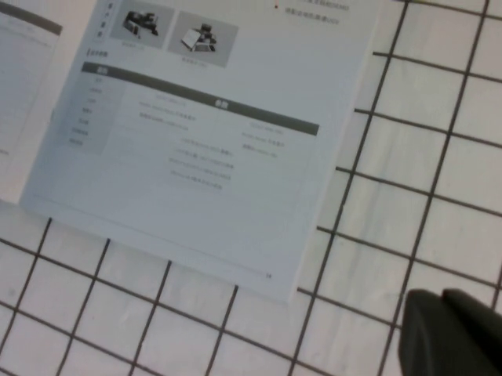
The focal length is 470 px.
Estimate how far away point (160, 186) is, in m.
0.324
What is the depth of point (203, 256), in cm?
32.1
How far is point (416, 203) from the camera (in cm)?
30.2
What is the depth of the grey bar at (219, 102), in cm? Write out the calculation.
Actual size ≈ 18.0 cm
Edge pixels: (83, 64), (318, 130)
Apparent size = sqrt((318 - 83)^2 + (130 - 64)^2) = 244 px
Depth = focal length * actual size / apparent size = 470 * 18.0 / 244 = 34.7 cm
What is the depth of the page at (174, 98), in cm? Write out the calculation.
Actual size ≈ 20.5 cm
Edge pixels: (73, 65), (336, 152)
Apparent size = sqrt((336 - 73)^2 + (152 - 65)^2) = 277 px
Depth = focal length * actual size / apparent size = 470 * 20.5 / 277 = 34.8 cm
